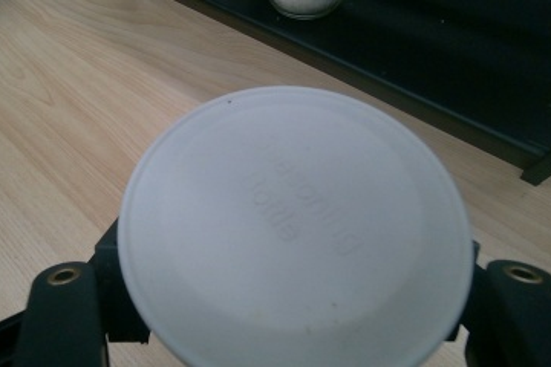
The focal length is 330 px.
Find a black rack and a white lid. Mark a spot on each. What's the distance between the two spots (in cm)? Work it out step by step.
Black rack: pixel (449, 69), depth ≈ 24.2 cm
White lid: pixel (294, 230), depth ≈ 7.0 cm
Offset across the image ≈ 17.2 cm
Depth offset = 24.2 − 7.0 = 17.2 cm
Total distance = √(offset across the image² + depth offset²) = √(17.2² + 17.2²) = 24.3 cm
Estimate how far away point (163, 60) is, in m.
0.283
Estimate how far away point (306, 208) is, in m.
0.073
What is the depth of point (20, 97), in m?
0.268
